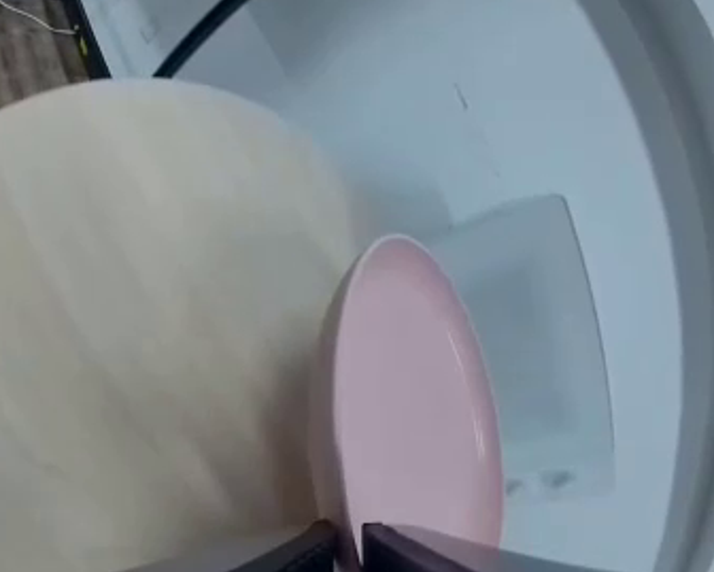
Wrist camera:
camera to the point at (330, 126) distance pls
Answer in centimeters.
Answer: 78.7cm.
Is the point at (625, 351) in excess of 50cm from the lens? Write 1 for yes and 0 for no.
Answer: 1
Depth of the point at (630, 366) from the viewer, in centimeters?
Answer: 67.5cm.
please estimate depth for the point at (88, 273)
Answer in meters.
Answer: 0.140m.
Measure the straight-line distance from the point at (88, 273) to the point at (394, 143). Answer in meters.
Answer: 0.727m.
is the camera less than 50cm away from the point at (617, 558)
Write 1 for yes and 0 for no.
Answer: 0
